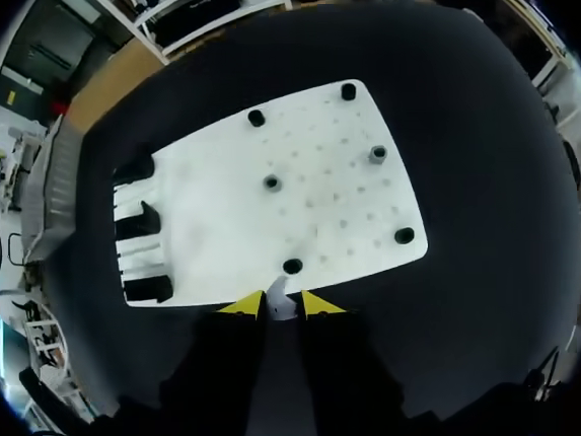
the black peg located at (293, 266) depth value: 14.3cm.
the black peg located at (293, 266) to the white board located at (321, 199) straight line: 5.1cm.
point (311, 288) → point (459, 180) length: 15.2cm.
